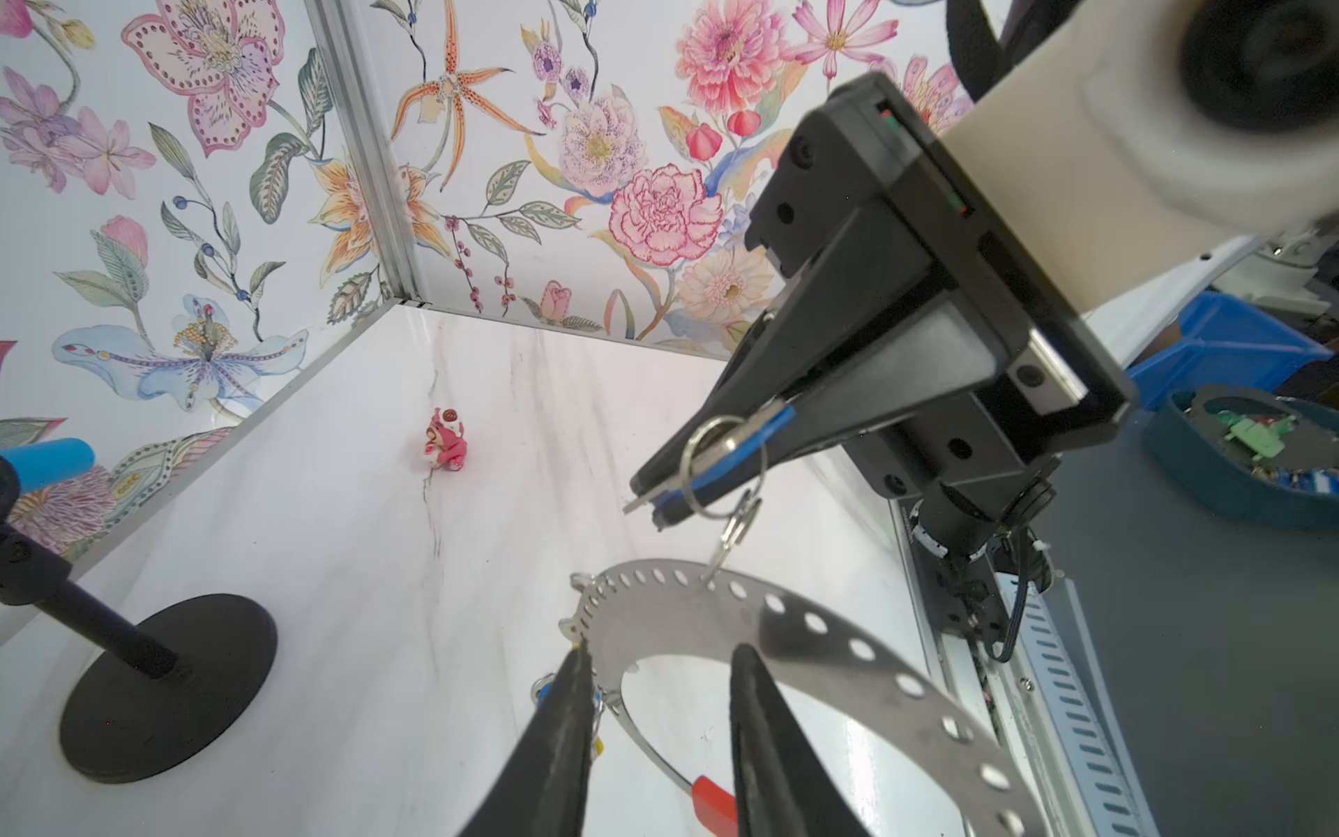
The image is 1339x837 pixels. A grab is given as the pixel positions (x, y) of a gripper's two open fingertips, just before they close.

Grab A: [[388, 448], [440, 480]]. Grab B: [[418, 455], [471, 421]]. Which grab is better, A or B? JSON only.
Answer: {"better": "B", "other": "misses"}

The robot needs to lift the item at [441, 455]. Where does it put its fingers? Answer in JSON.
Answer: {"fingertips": [[411, 450], [481, 428]]}

